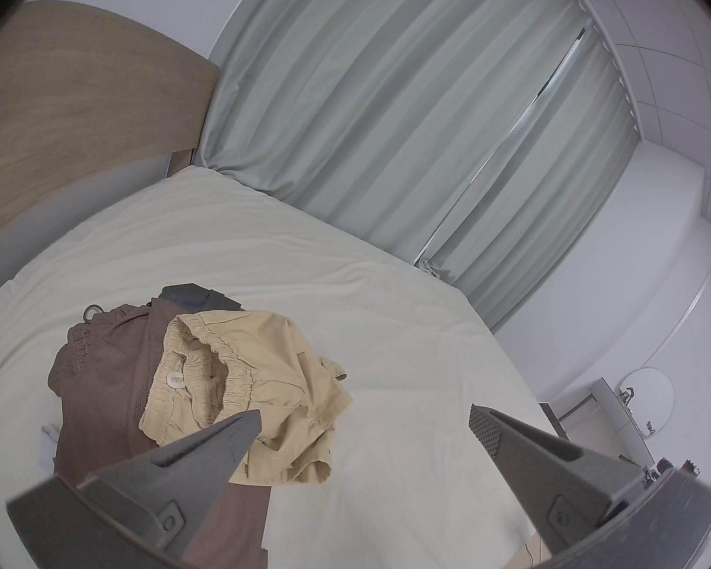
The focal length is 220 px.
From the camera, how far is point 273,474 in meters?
0.21

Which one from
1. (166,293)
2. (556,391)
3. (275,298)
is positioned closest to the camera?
(166,293)

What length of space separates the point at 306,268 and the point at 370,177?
70.8cm

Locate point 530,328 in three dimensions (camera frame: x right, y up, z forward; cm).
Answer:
(170.8, -40.6, 181.2)

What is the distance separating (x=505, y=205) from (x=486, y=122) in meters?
0.55

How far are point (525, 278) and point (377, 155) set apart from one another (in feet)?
5.43

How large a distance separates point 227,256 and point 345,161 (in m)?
0.81

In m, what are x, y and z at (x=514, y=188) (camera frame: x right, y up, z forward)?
(1.027, 0.639, 1.206)

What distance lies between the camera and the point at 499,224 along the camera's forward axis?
54.09 inches

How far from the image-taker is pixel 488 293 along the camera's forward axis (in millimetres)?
1740

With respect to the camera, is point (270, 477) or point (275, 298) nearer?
point (270, 477)

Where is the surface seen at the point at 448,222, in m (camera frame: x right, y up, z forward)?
(0.597, 0.405, 1.358)

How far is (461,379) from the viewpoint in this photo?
68.0 cm

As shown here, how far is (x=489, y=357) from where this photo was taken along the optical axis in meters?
0.98

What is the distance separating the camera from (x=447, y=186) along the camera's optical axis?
3.953 ft

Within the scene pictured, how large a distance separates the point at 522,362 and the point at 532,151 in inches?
73.78

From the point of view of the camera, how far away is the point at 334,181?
1120mm

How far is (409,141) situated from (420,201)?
349 mm

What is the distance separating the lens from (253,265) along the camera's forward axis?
1.882ft

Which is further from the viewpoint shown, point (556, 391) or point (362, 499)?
point (556, 391)

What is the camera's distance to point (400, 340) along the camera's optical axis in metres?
0.68

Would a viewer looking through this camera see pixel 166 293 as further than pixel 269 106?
No

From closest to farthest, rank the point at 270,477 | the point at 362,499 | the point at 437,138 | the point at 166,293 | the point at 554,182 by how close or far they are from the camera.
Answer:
the point at 270,477
the point at 362,499
the point at 166,293
the point at 437,138
the point at 554,182
